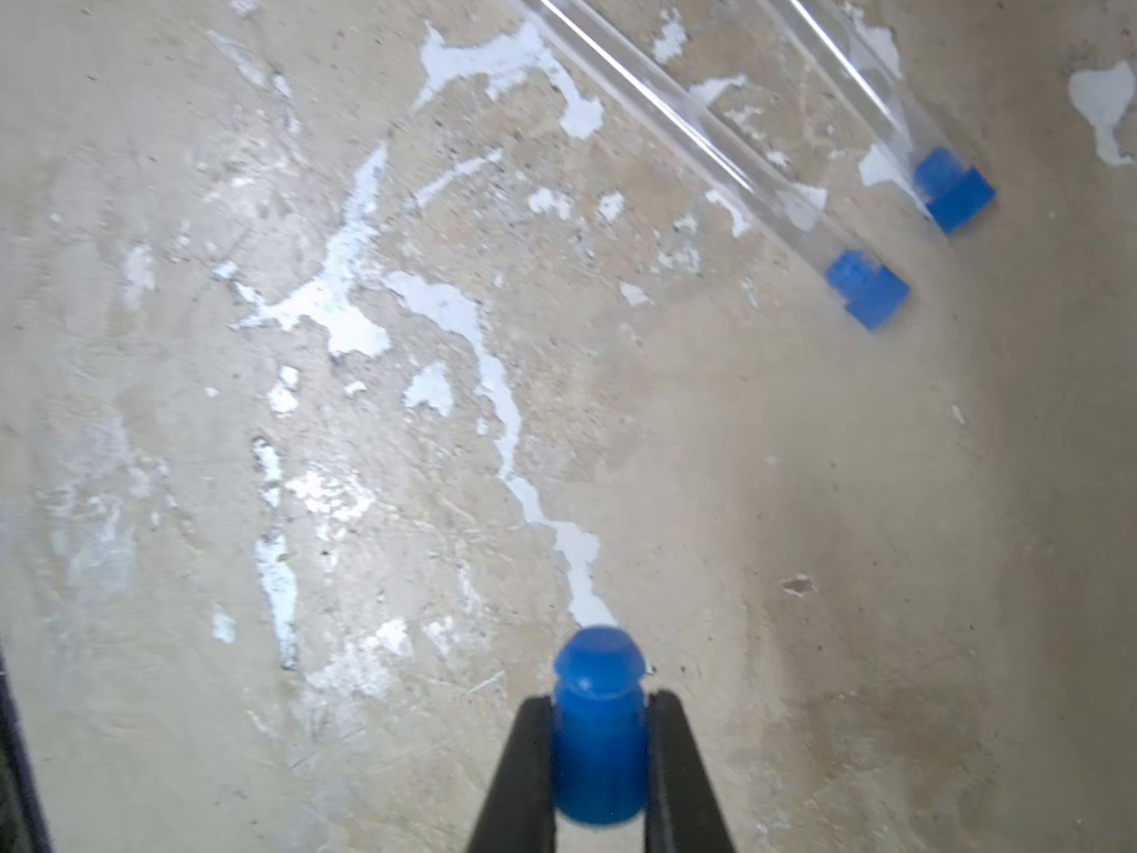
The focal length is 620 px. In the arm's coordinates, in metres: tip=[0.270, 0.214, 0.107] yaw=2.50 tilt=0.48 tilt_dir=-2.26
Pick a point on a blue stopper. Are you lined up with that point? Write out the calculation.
Blue stopper: at (602, 701)
Where the gripper would land: (592, 736)
Offset right in the image ≈ 0.000 m
Offset up in the image ≈ 0.010 m
Image right, in the arm's axes = (cos(yaw), sin(yaw)) = (cos(2.50), sin(2.50)) = (-0.801, 0.598)
Image up, in the arm's axes = (-sin(yaw), cos(yaw)) = (-0.598, -0.801)
Move = offset right × image right + offset up × image up = 0.000 × (-0.801, 0.598) + 0.010 × (-0.598, -0.801) = (-0.006, -0.008) m
New position = tip + move = (0.270, 0.214) + (-0.006, -0.008) = (0.264, 0.206) m
Distance to move = √((-0.006)² + (-0.008)²) = 0.010 m
Lined up (within 0.02 m)? 0.010 < 0.02, so yes
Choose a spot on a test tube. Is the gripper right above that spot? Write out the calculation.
Test tube: at (735, 171)
Where the gripper would land: (592, 736)
Offset right in the image ≈ 0.045 m
Offset up in the image ≈ 0.115 m
Image right, in the arm's axes = (cos(yaw), sin(yaw)) = (cos(2.50), sin(2.50)) = (-0.801, 0.598)
Image up, in the arm's axes = (-sin(yaw), cos(yaw)) = (-0.598, -0.801)
Move = offset right × image right + offset up × image up = 0.045 × (-0.801, 0.598) + 0.115 × (-0.598, -0.801) = (-0.105, -0.065) m
New position = tip + move = (0.270, 0.214) + (-0.105, -0.065) = (0.165, 0.149) m
Distance to move = √((-0.105)² + (-0.065)²) = 0.123 m
Lined up (within 0.02 m)? 0.123 ≥ 0.02, so no
